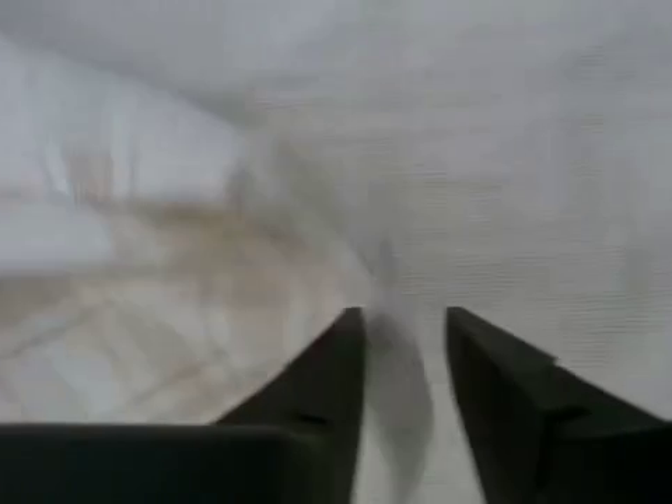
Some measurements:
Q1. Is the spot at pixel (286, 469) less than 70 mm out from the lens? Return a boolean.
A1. true

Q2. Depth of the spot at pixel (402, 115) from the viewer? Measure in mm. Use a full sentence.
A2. From where the picture was taken, the spot at pixel (402, 115) is about 179 mm away.

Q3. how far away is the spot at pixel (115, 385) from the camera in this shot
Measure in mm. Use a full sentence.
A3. The depth of the spot at pixel (115, 385) is 186 mm.

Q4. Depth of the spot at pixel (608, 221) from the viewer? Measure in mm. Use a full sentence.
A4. The scene depth at the spot at pixel (608, 221) is 166 mm.

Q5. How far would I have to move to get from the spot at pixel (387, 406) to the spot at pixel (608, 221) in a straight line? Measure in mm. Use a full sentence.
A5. From the spot at pixel (387, 406) to the spot at pixel (608, 221) it is 110 mm.

